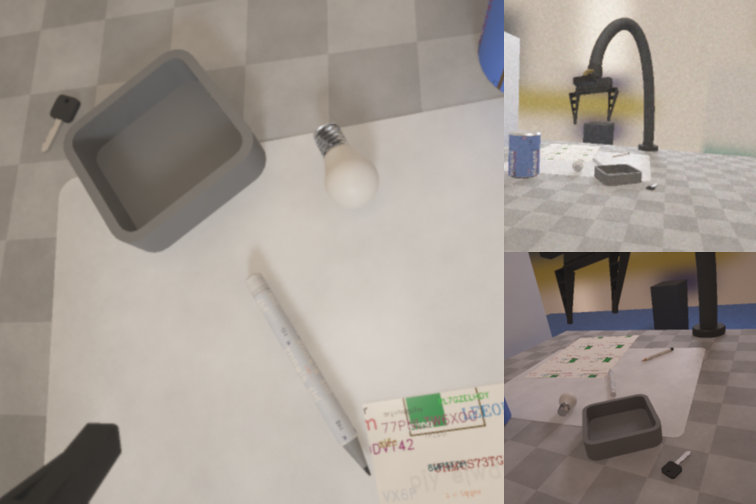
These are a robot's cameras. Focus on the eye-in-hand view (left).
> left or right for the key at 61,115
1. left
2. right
1
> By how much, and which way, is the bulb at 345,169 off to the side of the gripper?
right 0.9 cm
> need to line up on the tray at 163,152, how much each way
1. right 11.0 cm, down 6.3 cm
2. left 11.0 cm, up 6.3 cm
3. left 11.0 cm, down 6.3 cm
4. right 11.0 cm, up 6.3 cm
2
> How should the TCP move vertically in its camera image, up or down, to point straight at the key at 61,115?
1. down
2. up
2
